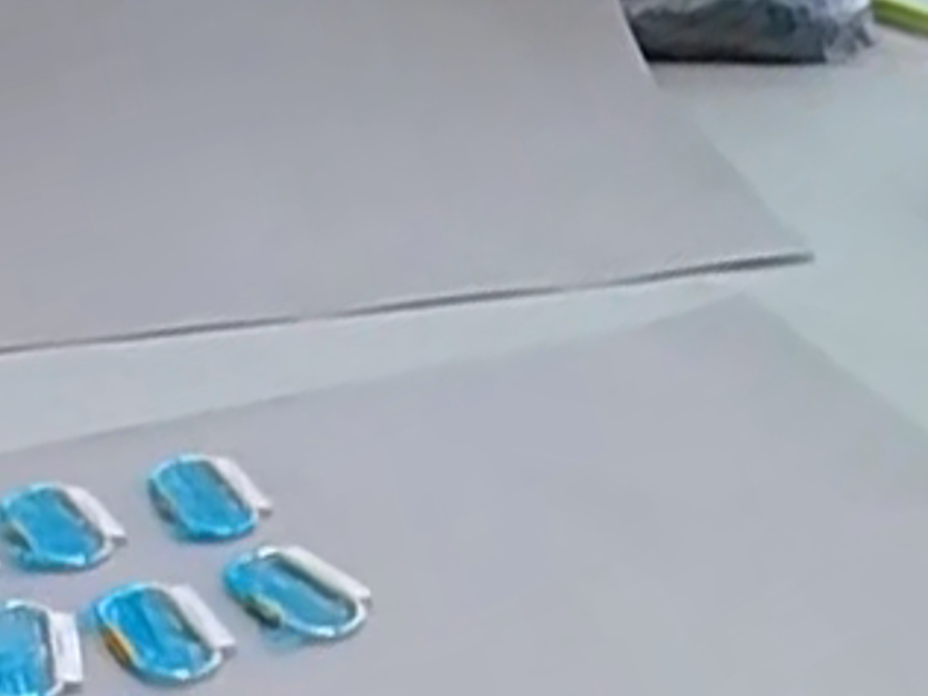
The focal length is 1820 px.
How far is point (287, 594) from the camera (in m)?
0.647
